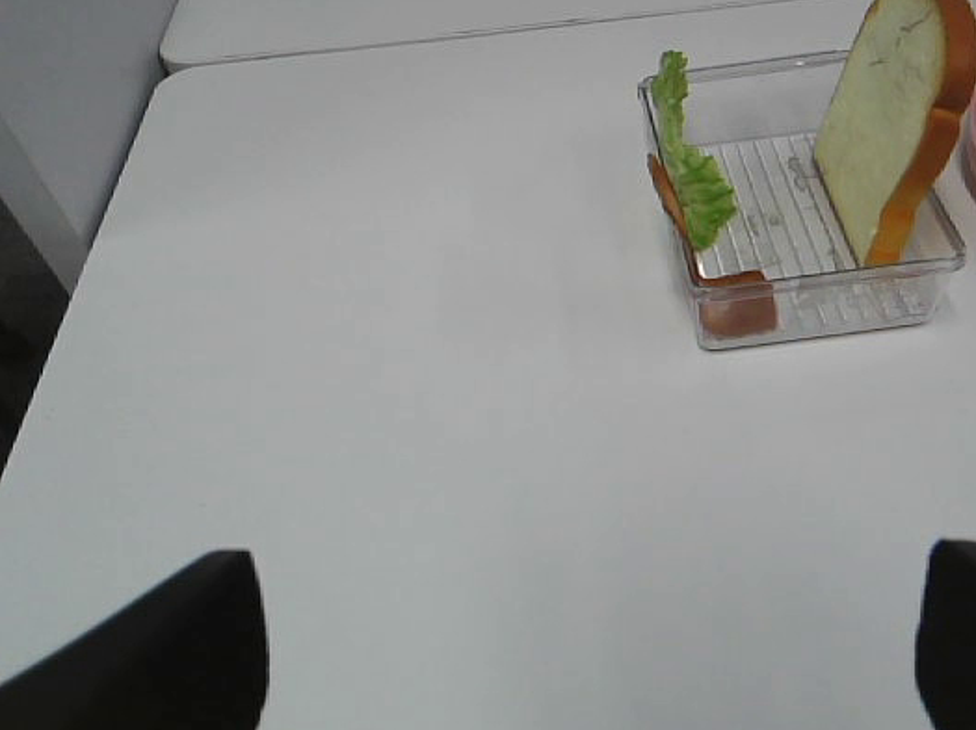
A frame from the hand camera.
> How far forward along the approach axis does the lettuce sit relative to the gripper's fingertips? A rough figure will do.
40 cm.
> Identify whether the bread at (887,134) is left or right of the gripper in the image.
Right.
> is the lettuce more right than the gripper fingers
Yes.
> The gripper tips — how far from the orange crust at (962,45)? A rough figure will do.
38 cm.
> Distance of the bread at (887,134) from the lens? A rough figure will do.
47 cm.
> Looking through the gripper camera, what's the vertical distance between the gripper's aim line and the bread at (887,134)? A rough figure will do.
2 cm up.
